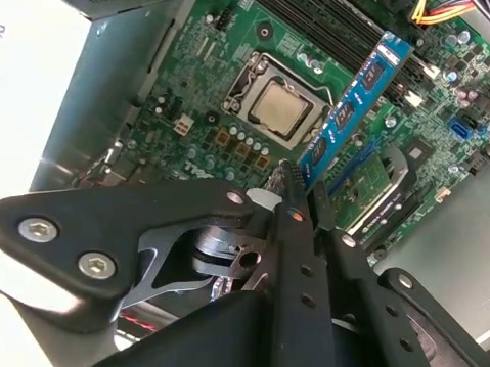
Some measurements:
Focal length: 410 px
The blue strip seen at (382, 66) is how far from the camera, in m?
About 0.142 m.
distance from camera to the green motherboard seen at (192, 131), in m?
About 0.322 m.
